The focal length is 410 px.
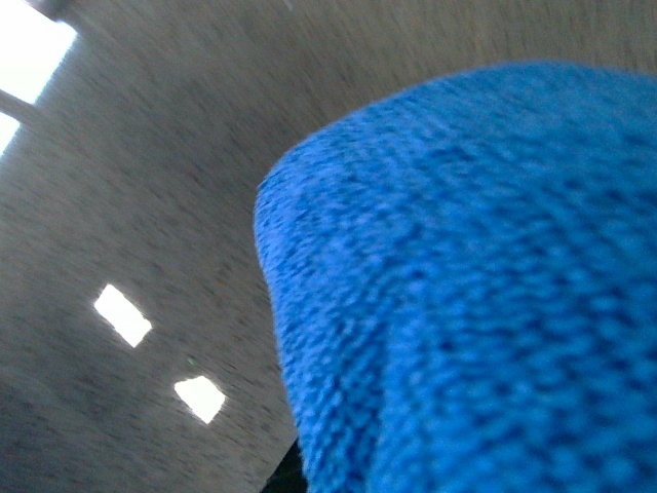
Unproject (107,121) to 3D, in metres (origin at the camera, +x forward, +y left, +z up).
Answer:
(0.250, 0.137, 0.080)

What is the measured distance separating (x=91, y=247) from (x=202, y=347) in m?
0.094

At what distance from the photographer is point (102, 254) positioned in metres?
0.237

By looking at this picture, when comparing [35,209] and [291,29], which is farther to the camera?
[35,209]

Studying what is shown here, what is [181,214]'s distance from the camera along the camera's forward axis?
225mm

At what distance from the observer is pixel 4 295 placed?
25.4cm

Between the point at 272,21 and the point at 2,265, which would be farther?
the point at 2,265

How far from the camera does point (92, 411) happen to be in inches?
8.83

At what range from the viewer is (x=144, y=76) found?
0.247 m

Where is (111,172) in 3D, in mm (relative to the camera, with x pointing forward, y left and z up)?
(243, 130, 48)

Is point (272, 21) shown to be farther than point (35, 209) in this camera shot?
No

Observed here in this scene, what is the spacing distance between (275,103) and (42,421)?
0.223 m

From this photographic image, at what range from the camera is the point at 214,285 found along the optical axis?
21.6cm

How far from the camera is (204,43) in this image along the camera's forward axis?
0.237 m

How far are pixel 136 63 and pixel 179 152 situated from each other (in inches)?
2.87

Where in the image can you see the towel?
[482,289]

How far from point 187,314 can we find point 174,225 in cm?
5.0

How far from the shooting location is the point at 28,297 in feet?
0.815
